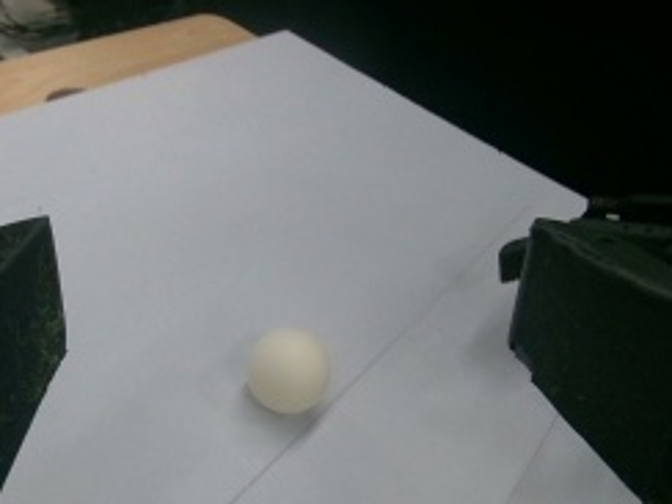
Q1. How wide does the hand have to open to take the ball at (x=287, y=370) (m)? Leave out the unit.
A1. 0.038

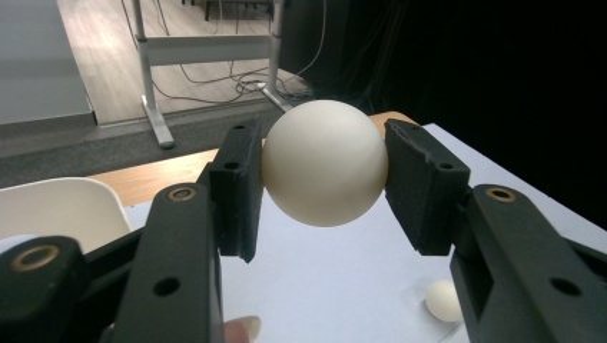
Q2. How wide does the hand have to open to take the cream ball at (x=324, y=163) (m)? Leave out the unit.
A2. 0.044

